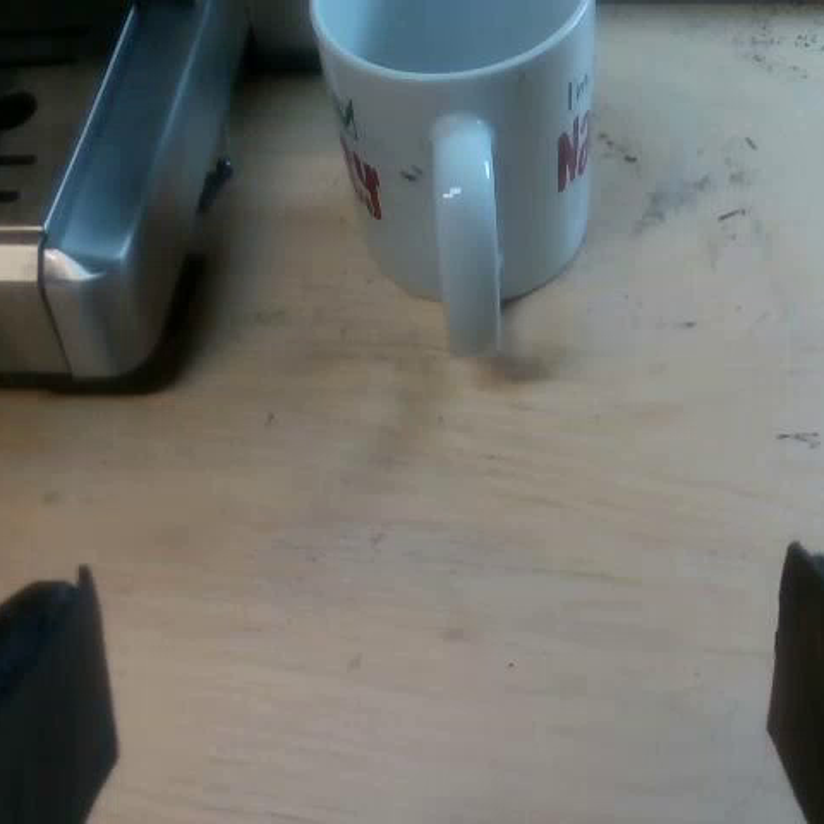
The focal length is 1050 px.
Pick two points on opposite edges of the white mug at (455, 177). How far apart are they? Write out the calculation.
Real size ≈ 7.6 cm
Endpoints: (351, 177), (589, 177)
Size in pixels = 589 - 351 = 238 px
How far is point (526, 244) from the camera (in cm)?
33.7
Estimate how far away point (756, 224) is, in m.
0.363
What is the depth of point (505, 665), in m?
0.287
